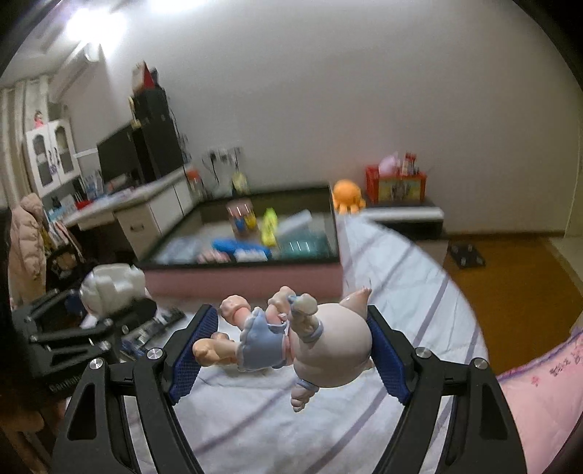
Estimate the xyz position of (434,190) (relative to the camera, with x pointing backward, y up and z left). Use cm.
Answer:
(-121.7, 38.8, -97.2)

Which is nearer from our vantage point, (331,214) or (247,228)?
(331,214)

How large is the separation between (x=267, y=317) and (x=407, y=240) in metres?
1.097

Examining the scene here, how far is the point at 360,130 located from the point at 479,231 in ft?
4.095

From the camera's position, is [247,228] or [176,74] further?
[176,74]

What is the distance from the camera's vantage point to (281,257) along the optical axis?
225 millimetres

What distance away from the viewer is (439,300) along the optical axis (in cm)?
20.1

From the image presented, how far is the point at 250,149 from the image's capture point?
125.6 centimetres

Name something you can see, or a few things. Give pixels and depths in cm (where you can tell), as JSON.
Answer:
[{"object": "pink quilt", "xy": [547, 393]}, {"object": "orange plush", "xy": [347, 197], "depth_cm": 104.6}, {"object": "red box", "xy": [396, 182], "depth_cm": 104.0}, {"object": "pale pink doll", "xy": [328, 339], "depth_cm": 8.3}]

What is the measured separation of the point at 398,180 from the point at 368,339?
116.5 cm

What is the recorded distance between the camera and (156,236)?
1.042 metres

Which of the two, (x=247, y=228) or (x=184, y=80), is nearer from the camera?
(x=247, y=228)

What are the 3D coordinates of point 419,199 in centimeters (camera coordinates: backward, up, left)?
(-106.5, 27.5, -73.5)

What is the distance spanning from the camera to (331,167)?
4.127 ft

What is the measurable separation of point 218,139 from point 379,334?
1.435 meters

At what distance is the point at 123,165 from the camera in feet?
3.955

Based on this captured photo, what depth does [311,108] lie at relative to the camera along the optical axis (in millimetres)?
1074

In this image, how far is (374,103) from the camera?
100.0cm
